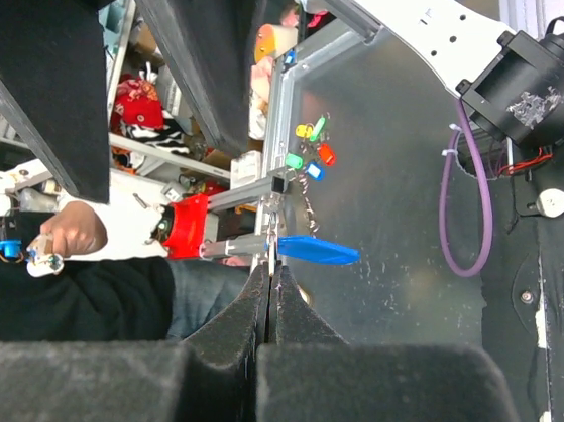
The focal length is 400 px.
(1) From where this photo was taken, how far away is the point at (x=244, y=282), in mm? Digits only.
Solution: 1136
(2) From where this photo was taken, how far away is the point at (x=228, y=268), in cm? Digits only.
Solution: 115
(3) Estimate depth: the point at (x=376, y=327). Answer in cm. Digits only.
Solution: 54
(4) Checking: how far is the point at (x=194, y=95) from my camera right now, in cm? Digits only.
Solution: 10
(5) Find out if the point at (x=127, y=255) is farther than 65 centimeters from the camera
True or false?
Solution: true
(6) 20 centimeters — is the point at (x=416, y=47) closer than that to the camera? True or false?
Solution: false
